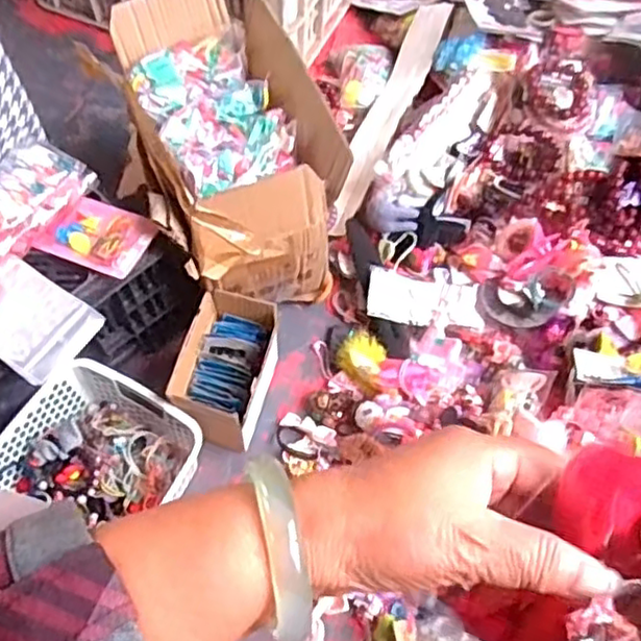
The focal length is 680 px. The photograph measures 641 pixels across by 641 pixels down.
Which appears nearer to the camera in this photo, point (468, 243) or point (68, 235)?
point (68, 235)

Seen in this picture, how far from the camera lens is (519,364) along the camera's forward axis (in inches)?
33.44

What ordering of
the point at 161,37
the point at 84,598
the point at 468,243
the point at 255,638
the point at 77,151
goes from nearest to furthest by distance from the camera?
the point at 84,598
the point at 255,638
the point at 161,37
the point at 468,243
the point at 77,151

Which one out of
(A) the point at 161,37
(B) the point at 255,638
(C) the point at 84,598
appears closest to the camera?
(C) the point at 84,598

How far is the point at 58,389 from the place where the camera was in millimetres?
774

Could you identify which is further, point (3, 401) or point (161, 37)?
point (161, 37)

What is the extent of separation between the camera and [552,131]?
888 millimetres

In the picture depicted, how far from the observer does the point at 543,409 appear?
0.764 metres

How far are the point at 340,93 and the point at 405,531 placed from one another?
0.920m

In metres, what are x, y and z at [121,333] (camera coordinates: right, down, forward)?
(-0.237, 0.015, 0.801)

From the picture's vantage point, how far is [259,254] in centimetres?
74.1

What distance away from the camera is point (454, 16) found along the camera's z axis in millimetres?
1030

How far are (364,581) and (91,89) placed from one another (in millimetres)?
1031

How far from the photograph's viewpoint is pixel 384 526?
0.804ft

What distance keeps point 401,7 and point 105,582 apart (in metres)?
1.094

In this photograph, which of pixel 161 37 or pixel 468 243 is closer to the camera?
pixel 161 37

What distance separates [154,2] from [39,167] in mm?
266

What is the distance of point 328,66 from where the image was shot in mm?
1126

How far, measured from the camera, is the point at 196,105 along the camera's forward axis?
2.605ft

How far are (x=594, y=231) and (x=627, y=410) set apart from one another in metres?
0.261

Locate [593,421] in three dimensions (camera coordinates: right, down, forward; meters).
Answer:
(0.292, 0.109, 0.748)

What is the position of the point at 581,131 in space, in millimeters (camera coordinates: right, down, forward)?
(332, -240, 916)

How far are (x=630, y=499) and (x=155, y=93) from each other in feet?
2.295
